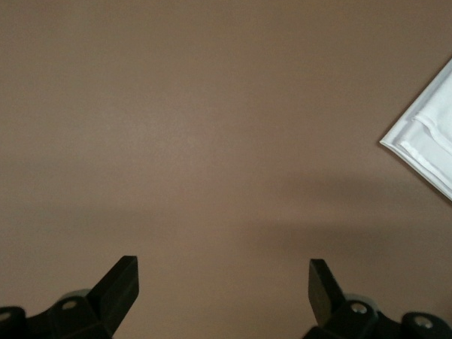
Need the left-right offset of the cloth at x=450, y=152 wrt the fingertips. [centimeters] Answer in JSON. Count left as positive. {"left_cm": -27.0}
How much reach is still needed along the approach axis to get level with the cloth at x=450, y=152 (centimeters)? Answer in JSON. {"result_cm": 20.3}
